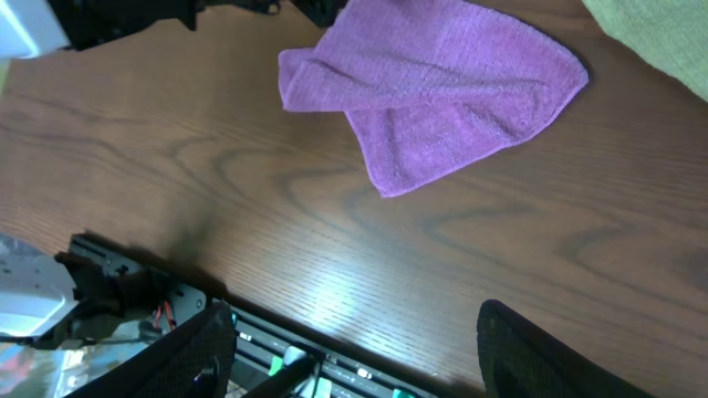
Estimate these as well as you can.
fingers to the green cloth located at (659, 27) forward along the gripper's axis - 27.6 cm
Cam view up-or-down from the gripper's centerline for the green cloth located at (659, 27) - up
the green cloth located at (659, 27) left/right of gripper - right
